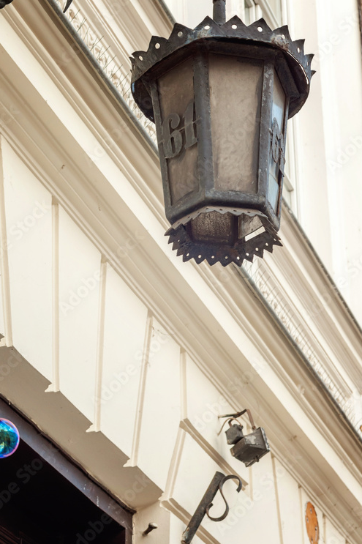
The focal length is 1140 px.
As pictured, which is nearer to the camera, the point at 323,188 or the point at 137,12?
the point at 137,12

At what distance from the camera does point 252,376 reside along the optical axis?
647 cm

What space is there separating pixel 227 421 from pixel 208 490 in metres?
0.54

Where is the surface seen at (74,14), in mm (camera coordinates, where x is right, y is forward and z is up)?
(-510, 5485, 1239)

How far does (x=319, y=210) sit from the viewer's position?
30.9 feet

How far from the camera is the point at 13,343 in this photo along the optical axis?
4475mm

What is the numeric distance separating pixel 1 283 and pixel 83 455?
1055mm

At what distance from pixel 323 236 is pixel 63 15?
499cm

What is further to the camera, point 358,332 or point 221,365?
point 358,332

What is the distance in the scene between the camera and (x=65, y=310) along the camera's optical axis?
194 inches

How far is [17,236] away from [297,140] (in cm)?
528

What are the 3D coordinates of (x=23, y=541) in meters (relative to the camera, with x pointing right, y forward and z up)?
(-0.71, 5.11, -1.21)

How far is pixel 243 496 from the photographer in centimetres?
622

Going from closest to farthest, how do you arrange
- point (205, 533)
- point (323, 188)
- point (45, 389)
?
point (45, 389)
point (205, 533)
point (323, 188)

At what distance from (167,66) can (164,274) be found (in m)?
1.93

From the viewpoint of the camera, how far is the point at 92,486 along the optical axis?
17.2 feet

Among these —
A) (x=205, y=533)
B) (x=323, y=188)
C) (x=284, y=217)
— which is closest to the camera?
(x=205, y=533)

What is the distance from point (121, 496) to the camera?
5423 mm

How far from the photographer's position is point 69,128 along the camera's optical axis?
491cm

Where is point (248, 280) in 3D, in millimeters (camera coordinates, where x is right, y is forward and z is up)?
(368, 6244, -44)

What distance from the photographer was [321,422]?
7.19 m

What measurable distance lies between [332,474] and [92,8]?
3433 mm

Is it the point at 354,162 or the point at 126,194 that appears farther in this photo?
the point at 354,162
